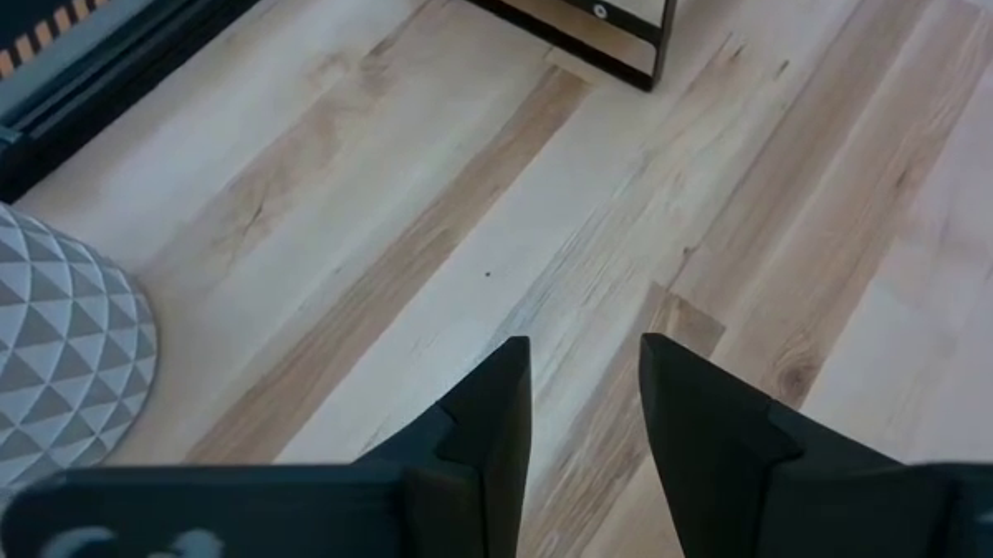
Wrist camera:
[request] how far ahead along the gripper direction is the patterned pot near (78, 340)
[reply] 0.094 meters
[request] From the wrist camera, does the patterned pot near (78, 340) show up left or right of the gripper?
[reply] left
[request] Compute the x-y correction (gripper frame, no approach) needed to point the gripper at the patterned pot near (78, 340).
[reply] left by 0.195 meters / down by 0.046 meters
